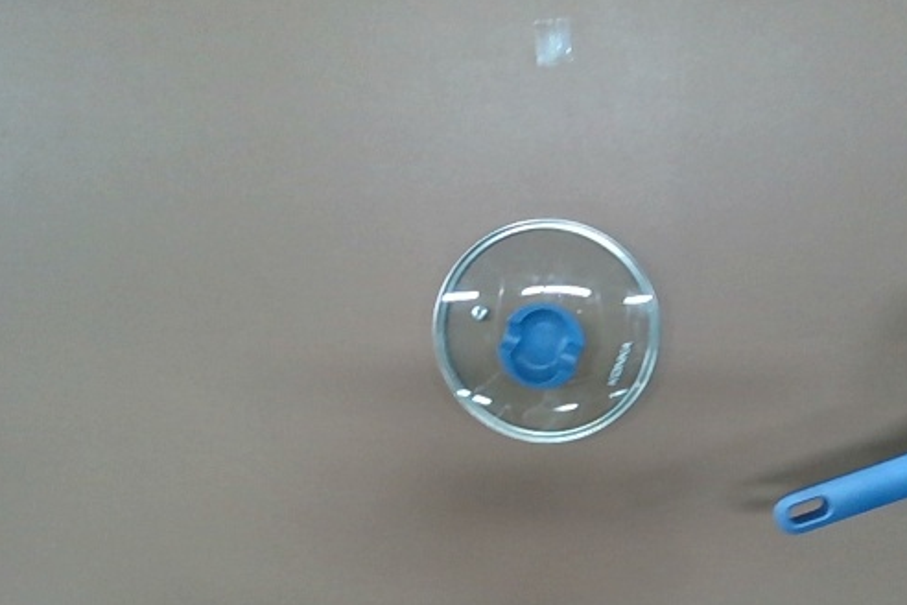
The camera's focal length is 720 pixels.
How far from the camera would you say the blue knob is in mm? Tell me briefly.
Close to 503 millimetres.
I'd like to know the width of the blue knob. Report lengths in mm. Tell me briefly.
Just about 54 millimetres.
